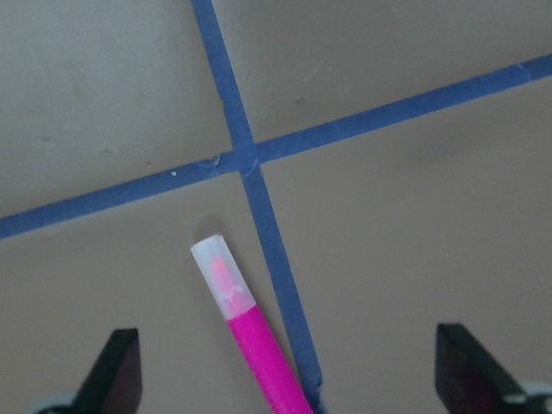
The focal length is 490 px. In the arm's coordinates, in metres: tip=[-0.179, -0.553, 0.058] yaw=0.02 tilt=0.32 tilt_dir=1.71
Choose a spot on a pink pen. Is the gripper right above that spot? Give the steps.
Pink pen: pixel (261, 351)
Where the gripper would land: (282, 317)
Offset right in the image ≈ -0.009 m
Offset up in the image ≈ -0.013 m
Image right, in the arm's axes = (cos(yaw), sin(yaw)) = (cos(0.02), sin(0.02)) = (1.000, 0.020)
Image up, in the arm's axes = (-sin(yaw), cos(yaw)) = (-0.020, 1.000)
Move = offset right × image right + offset up × image up = -0.009 × (1.000, 0.020) + (-0.013) × (-0.020, 1.000) = (-0.009, -0.013) m
Goal = tip + move = (-0.179, -0.553) + (-0.009, -0.013) = (-0.188, -0.566) m
Distance to move = √((-0.009)² + (-0.013)²) = 0.016 m
Lined up (within 0.02 m)? 0.016 < 0.02, so yes
